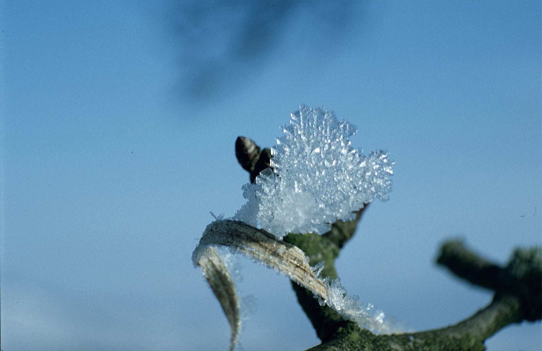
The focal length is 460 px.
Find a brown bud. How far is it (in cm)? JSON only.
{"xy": [246, 153], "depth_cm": 8.1}
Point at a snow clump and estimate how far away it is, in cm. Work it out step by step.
Position in the image: (314, 177)
Edge pixels: (235, 219), (380, 150)
Size in pixels = sqrt((380 - 235)^2 + (219 - 150)^2) = 161 px
Real size ≈ 2.2 cm
Distance from the camera = focal length * real size / size in pixels = 460 * 2.2 / 161 = 6.3 cm
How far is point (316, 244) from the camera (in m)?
0.095
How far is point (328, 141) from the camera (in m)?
0.064
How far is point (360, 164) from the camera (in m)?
0.063
